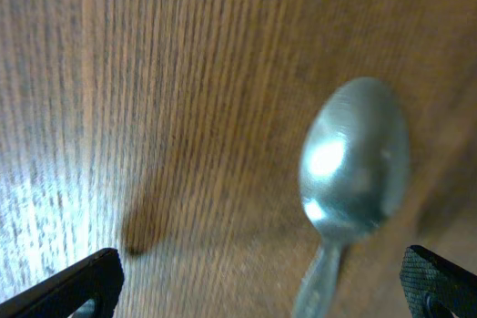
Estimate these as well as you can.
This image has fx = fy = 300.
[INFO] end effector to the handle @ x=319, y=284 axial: 0.9 centimetres
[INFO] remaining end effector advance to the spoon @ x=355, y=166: 0.6 centimetres
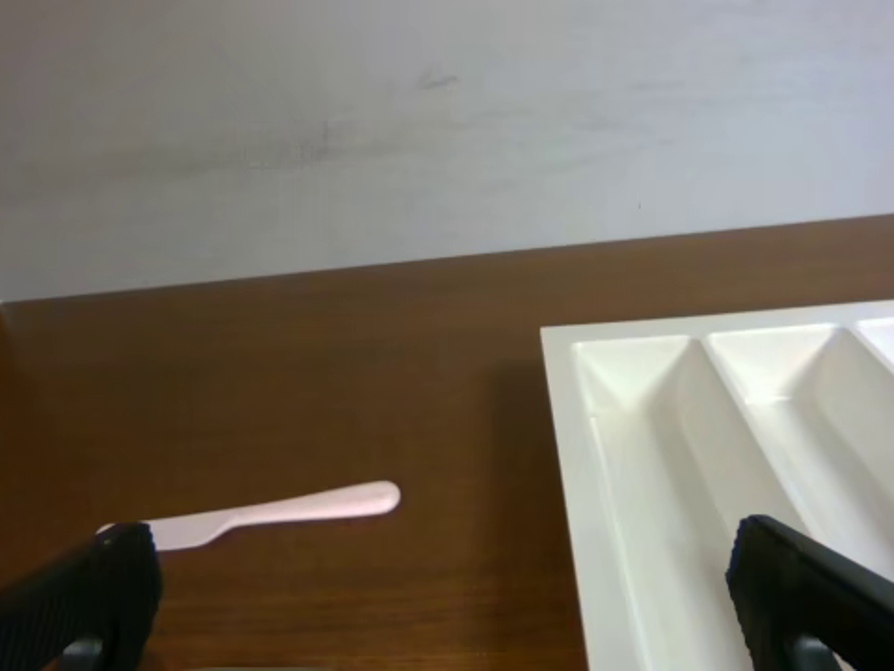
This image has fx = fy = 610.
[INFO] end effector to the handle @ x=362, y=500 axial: 18.8 centimetres
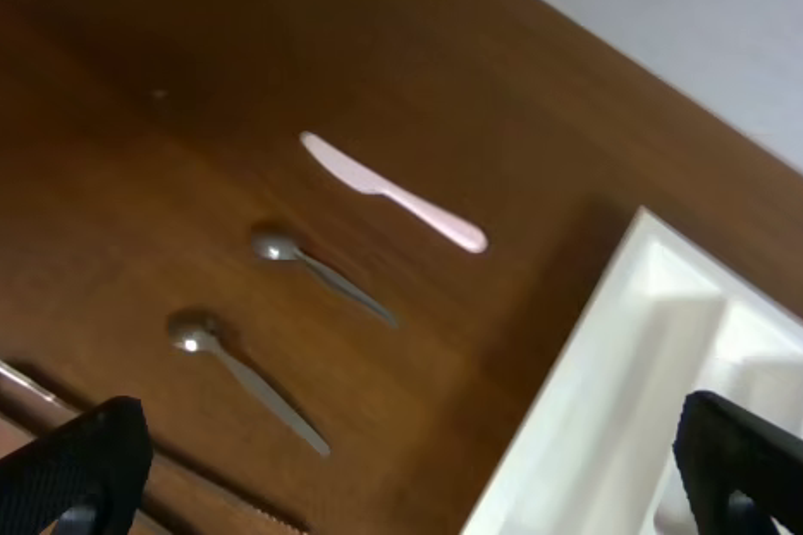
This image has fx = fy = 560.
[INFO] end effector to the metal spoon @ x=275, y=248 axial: 28.6 centimetres
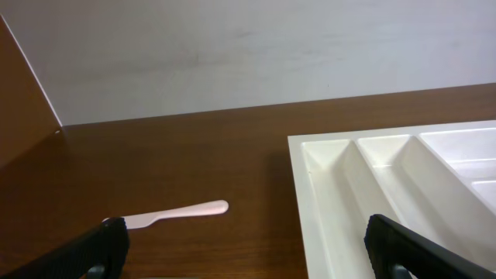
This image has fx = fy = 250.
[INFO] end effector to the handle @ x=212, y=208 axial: 18.8 centimetres
